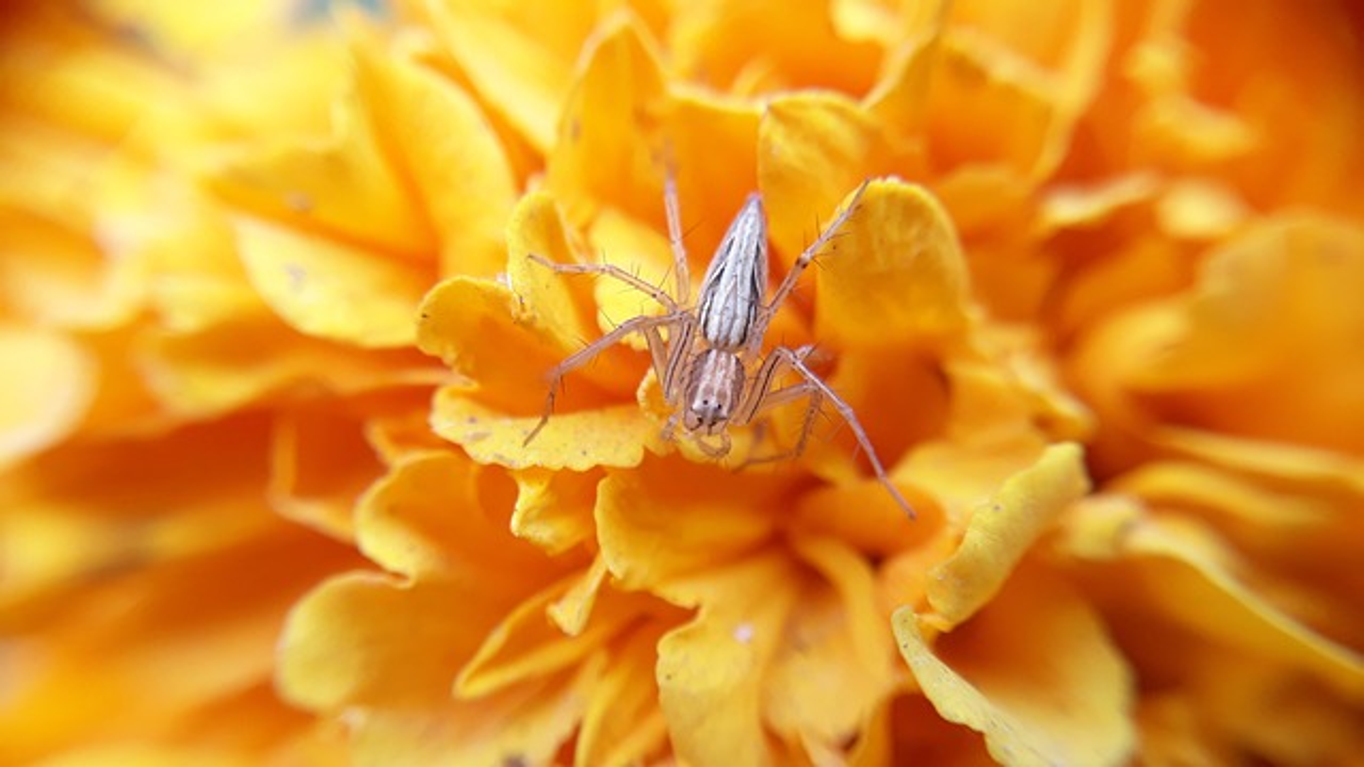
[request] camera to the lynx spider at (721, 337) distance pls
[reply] 7.6 cm.
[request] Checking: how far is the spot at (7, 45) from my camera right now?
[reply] 8.8 cm.
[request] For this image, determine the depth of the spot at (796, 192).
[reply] 6.7 cm.
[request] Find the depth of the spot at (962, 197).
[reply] 7.1 cm.
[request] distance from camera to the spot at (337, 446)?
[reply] 7.5 cm.
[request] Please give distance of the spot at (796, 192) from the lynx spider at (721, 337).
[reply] 1.0 cm.
